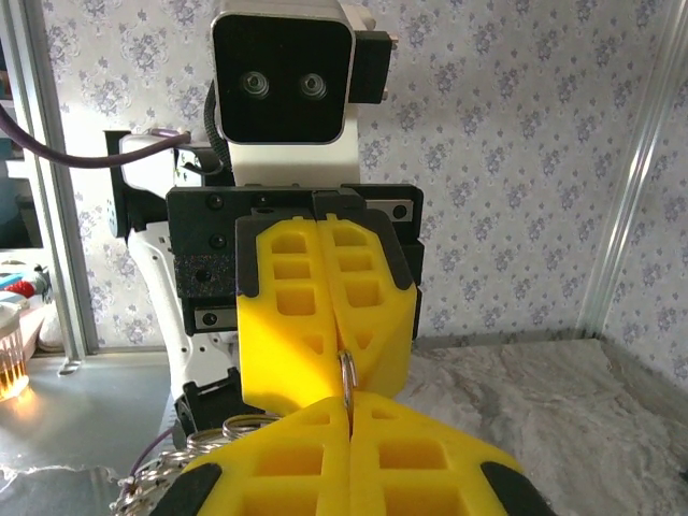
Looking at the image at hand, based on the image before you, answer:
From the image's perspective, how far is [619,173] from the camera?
0.818 metres

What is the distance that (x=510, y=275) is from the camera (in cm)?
85.4

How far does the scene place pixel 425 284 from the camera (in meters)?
0.821

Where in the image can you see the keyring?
(346, 374)

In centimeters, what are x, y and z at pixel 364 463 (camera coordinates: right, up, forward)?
(0.3, -3.1, 6.4)

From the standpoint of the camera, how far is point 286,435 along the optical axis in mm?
73

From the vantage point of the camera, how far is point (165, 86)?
0.620m

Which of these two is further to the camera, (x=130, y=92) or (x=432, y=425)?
(x=130, y=92)

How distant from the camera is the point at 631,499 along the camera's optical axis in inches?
20.12

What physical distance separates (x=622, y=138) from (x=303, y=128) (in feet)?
2.830

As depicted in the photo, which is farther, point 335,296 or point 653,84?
point 653,84

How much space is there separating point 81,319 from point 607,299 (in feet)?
3.363

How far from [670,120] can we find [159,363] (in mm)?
1008

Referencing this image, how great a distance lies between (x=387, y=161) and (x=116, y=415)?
22.47 inches

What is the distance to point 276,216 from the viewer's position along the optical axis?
141 millimetres

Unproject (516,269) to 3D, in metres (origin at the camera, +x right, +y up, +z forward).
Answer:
(0.348, -0.022, 0.852)

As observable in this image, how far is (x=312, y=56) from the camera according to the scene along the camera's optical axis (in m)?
0.129

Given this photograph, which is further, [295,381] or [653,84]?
[653,84]
